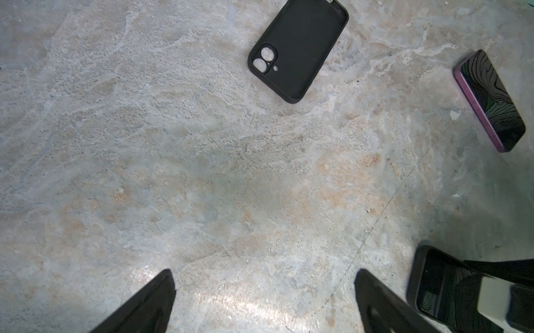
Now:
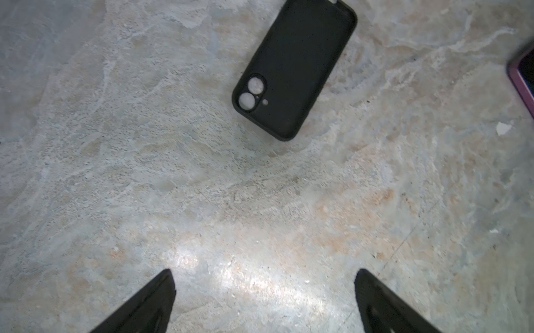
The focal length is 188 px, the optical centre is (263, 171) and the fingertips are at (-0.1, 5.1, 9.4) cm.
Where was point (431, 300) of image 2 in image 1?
[415, 253]
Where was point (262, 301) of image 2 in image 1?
[270, 251]
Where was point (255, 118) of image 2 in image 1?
[268, 79]
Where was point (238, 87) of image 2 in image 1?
[252, 52]
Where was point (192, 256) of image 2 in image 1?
[202, 203]
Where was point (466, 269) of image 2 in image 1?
[439, 226]
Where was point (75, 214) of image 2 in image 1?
[78, 151]
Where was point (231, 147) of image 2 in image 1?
[244, 103]
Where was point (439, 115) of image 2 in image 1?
[410, 99]
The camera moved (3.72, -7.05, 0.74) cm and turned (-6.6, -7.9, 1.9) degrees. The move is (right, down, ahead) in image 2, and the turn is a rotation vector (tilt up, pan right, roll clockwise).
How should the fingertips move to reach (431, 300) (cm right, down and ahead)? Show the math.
Same point in image 1: (415, 253)
Lens distortion: small
Without the rotation = (415, 253) rotated by (6.6, 7.9, -1.9) degrees = (458, 231)
Disparity in y = 231 − 300 = -69 px
Pixels from centre = 231 − 171 = 60 px
Depth = (focal length × move down − pixels from centre × move ahead) ÷ disparity = (188 × (-7.05) − 60 × 0.74) ÷ (-69) = (-1325.4 − 44.4) ÷ (-69) = -1369.8 ÷ (-69) = 19.9 cm
Right of the camera ≈ 18.0 cm
Down from the camera ≈ 12.8 cm
From the fingertips = (right, down, depth) − fingertips = (18.0, 12.8, 19.9) − (-0.1, 5.1, 9.4) = (18.1, 7.7, 10.5) cm
Is that point where the fingertips would close? no
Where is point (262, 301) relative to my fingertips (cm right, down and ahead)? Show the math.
Same point in image 1: (270, 251)
Lens distortion: small
Without the rotation = (270, 251) rotated by (6.6, 7.9, -1.9) degrees = (298, 227)
Disparity in y = 227 − 301 = -74 px
Pixels from centre = 227 − 171 = 56 px
Depth = (focal length × move down − pixels from centre × move ahead) ÷ disparity = (188 × (-7.05) − 56 × 0.74) ÷ (-74) = (-1325.4 − 41.44) ÷ (-74) = -1366.84 ÷ (-74) = 18.5 cm
Right of the camera ≈ -0.1 cm
Down from the camera ≈ 12.0 cm
From the fingertips = (right, down, depth) − fingertips = (-0.1, 12.0, 18.5) − (-0.1, 5.1, 9.4) = (0.0, 6.9, 9.1) cm
Is that point where the fingertips would close? no
